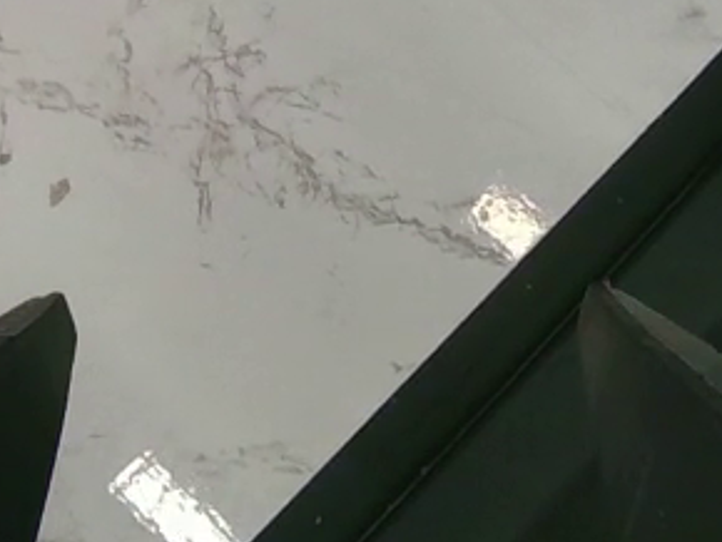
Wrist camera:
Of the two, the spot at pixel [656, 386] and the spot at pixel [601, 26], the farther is the spot at pixel [601, 26].
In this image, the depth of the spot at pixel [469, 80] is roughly 36.7 cm.
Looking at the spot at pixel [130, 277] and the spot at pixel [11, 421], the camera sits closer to the spot at pixel [11, 421].
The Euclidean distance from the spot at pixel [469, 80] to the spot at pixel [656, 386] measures 26.3 cm.
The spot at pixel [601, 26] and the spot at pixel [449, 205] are 9.2 cm apart.
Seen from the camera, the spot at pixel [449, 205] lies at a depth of 36.1 cm.
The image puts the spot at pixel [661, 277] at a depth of 35.8 cm.
